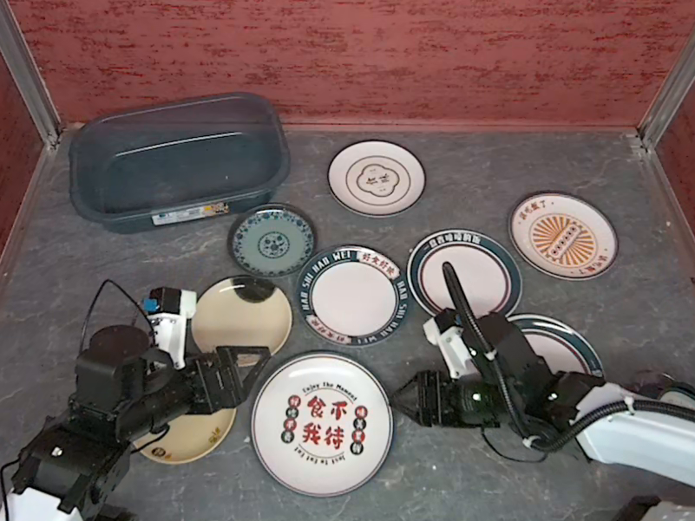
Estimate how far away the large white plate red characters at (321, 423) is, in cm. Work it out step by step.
Actual size ~ 19.0 cm
Edge pixels: (271, 473), (371, 373)
Size in the image = sqrt((371 - 271)**2 + (473 - 373)**2) = 141 px
Focal length ~ 630 px
Depth = focal length * actual size / size in the image = 630 * 19.0 / 141 = 84.9 cm
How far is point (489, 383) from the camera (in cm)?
71.7
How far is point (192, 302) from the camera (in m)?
0.74
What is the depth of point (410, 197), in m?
1.13
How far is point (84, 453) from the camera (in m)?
0.57
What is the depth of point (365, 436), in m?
0.86
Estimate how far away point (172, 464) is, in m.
0.83
